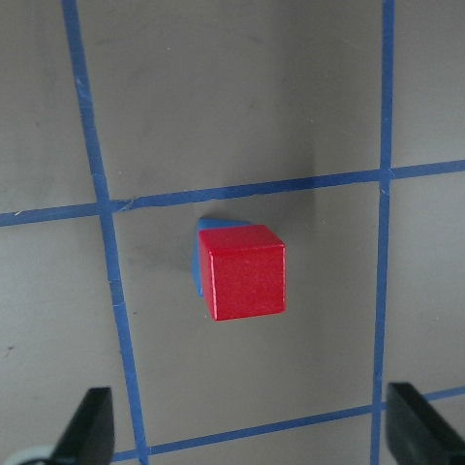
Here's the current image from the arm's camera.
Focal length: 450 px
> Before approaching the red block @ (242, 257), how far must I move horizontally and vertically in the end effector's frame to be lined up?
Right: 0.006 metres, up: 0.029 metres
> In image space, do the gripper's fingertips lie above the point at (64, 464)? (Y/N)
Y
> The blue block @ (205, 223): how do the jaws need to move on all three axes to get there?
Left: 0.018 metres, up: 0.042 metres, forward: 0.211 metres
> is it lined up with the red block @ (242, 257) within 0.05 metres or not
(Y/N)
Y
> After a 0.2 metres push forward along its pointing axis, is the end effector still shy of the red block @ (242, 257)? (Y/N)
N
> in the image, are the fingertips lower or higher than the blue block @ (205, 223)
Lower
